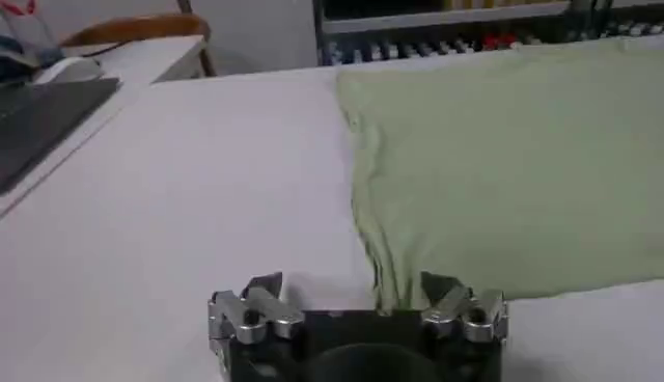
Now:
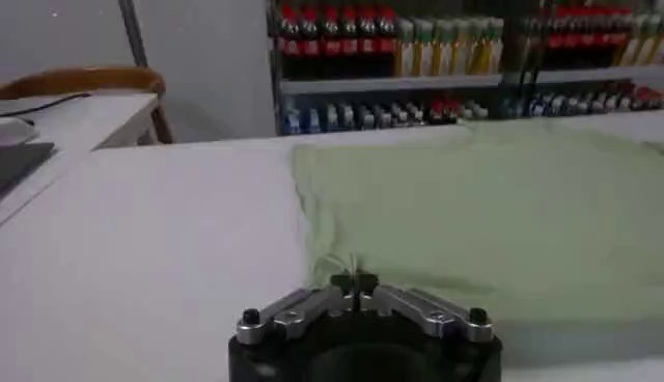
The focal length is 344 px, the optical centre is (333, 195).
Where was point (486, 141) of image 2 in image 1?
[542, 65]
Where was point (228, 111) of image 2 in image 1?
[272, 57]
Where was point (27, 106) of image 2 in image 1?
[91, 50]
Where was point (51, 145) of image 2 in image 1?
[116, 80]
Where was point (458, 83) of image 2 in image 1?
[516, 14]
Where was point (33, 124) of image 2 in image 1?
[99, 64]
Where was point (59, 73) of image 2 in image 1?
[114, 22]
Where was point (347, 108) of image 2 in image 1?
[391, 47]
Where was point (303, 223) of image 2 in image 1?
[348, 139]
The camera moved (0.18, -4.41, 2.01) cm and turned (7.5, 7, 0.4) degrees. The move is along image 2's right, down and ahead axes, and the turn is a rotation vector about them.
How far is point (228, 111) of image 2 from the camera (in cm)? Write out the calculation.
In image 1: (272, 57)
Lens distortion: small
Corrected for the turn = (272, 57) rotated by (-7.5, -7, -0.4) degrees = (230, 104)
Disparity in y = 104 − 111 = -7 px, too small to triangulate
Estimated depth ≈ 183.0 cm
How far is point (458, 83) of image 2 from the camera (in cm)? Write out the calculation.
In image 1: (516, 14)
Lens distortion: small
Corrected for the turn = (516, 14) rotated by (-7.5, -7, -0.4) degrees = (456, 75)
Disparity in y = 75 − 83 = -8 px, too small to triangulate
Estimated depth ≈ 134.7 cm
